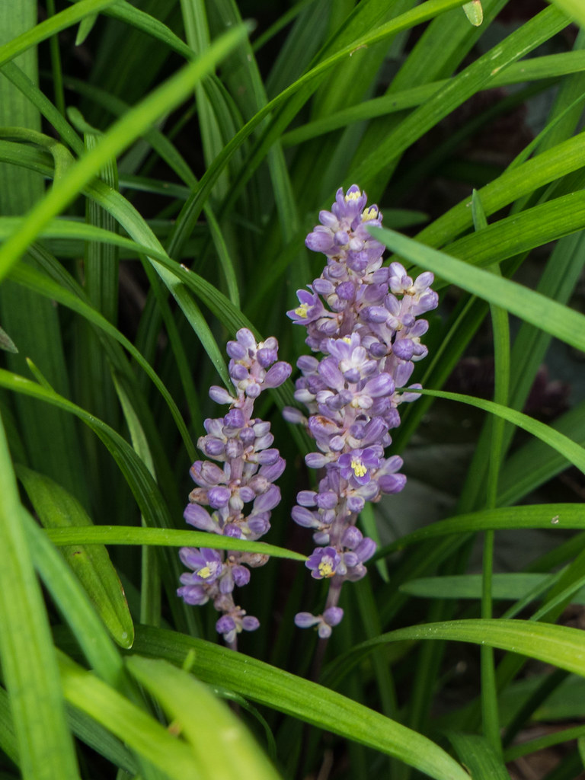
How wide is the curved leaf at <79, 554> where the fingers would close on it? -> 1.0 centimeters.
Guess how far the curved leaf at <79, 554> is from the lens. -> 26.9 centimeters.
